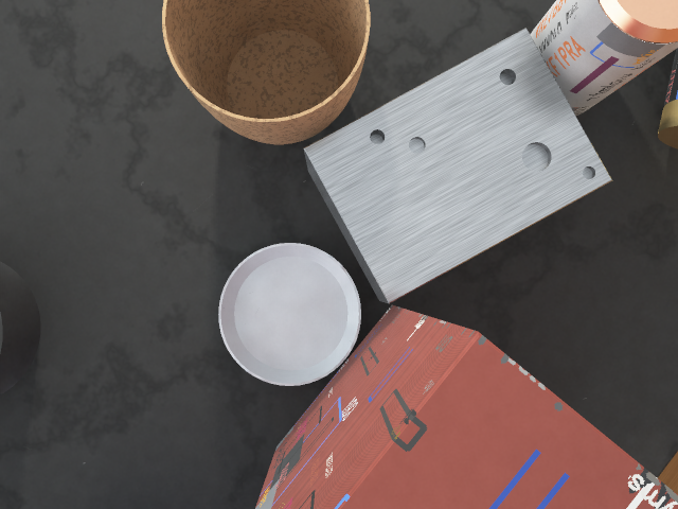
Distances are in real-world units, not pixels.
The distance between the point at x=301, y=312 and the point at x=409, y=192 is 103 mm.
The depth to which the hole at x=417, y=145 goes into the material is 4 mm.
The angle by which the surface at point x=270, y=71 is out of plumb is 90 deg.
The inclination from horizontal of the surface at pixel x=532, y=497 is 0 deg.
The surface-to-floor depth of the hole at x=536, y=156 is 5 mm.
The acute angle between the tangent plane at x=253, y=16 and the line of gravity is 13 deg.
